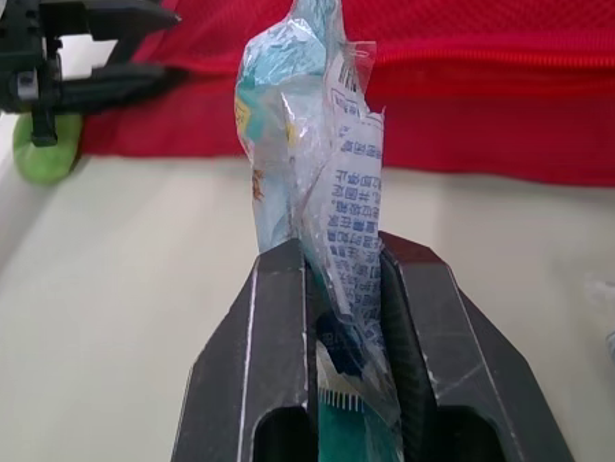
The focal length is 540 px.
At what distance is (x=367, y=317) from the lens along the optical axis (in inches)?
3.06

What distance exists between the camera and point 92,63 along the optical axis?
34.1cm

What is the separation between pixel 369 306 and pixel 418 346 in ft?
0.046

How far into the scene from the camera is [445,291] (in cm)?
7.3

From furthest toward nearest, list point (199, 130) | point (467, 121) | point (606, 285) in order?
point (199, 130) > point (467, 121) > point (606, 285)

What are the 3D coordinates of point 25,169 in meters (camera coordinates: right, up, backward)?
(-0.164, 0.036, -0.300)

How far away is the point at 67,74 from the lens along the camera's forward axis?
13.61 inches

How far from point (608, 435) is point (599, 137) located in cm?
8.1

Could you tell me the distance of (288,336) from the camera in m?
0.065

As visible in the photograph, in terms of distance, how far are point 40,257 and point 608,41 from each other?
0.271 m

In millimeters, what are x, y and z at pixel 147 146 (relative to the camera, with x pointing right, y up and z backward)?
(-82, 44, -269)

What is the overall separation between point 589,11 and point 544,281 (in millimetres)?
91

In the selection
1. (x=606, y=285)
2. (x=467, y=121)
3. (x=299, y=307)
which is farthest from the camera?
(x=467, y=121)

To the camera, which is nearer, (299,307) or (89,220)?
(299,307)

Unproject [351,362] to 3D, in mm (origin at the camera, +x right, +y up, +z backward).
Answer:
(6, -19, -77)

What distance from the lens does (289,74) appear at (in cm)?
9.1

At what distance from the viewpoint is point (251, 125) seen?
0.102m

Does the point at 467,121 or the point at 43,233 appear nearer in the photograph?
the point at 467,121

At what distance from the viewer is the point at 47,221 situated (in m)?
0.290

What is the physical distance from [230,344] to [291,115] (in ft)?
0.122

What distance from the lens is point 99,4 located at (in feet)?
0.942

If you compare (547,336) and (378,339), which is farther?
(547,336)

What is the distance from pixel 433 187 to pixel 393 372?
0.394 ft
